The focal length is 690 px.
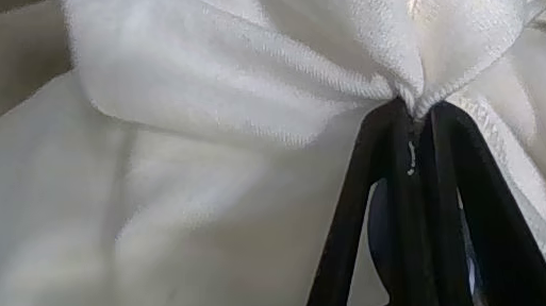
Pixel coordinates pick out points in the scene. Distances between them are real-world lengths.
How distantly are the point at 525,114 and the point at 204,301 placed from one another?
0.080m

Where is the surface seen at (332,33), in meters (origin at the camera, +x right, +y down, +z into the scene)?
(0.012, -0.024, 0.136)

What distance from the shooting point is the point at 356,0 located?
0.131 metres

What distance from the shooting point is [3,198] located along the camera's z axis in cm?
17.8

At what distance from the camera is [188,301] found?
0.149 m

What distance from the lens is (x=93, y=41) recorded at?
0.506 ft

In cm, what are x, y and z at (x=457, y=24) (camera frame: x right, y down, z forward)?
(3.7, -2.6, 13.5)

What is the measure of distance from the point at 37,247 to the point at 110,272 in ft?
0.065

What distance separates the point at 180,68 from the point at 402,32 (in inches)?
1.85

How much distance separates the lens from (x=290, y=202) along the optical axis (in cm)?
14.1

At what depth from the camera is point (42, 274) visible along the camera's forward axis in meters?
0.164

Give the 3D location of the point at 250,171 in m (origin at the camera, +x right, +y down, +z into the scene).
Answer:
(-0.004, 0.004, 0.146)

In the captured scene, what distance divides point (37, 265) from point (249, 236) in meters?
0.054

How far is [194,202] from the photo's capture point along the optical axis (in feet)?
0.486

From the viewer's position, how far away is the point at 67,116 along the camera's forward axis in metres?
0.177

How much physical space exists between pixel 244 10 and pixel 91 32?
0.034m

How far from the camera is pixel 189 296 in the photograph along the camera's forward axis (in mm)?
149
